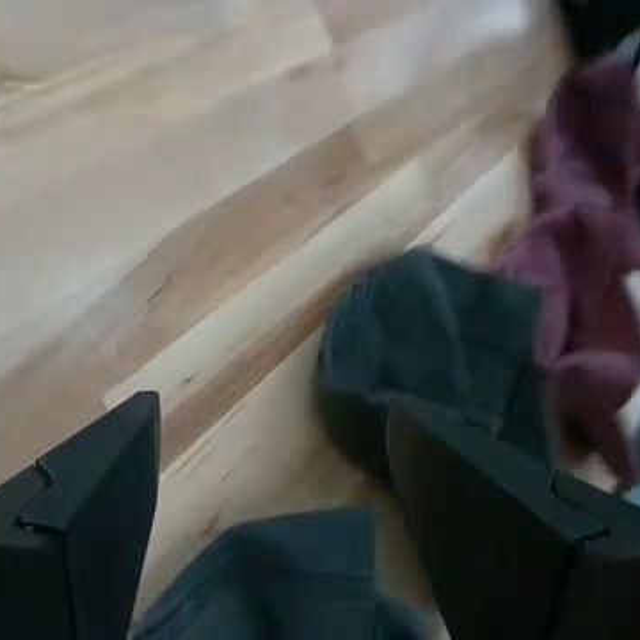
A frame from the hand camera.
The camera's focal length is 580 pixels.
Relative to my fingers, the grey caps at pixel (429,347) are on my right.
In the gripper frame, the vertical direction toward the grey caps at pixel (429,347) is down.
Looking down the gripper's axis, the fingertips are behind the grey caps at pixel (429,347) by 8.8 in.
